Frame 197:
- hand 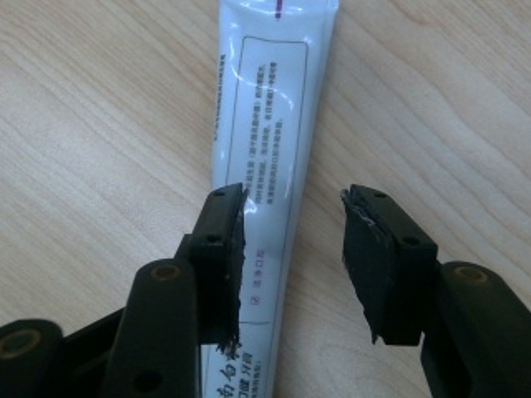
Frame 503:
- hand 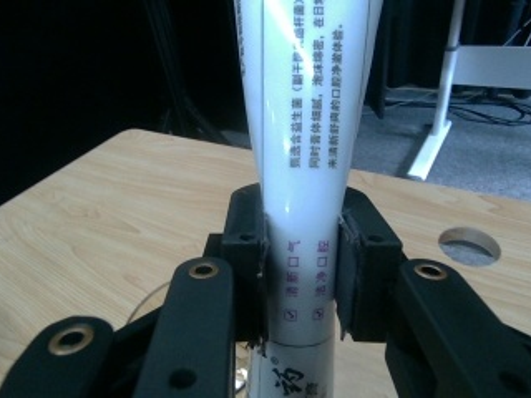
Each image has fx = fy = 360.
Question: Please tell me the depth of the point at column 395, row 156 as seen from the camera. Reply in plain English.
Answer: The point at column 395, row 156 sits about 157.9 cm away.

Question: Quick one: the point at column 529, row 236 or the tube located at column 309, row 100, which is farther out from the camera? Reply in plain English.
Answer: The point at column 529, row 236, it's more distant.

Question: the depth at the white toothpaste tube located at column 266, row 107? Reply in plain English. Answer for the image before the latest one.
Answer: It's about 13.1 cm away.

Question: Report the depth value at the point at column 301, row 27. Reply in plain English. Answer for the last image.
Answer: 6.9 cm from the camera.

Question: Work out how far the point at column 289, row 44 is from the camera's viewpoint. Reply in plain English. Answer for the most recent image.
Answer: It's roughly 7.1 cm from the lens.

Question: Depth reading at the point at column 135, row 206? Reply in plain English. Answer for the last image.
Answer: Depth: 44.9 cm.

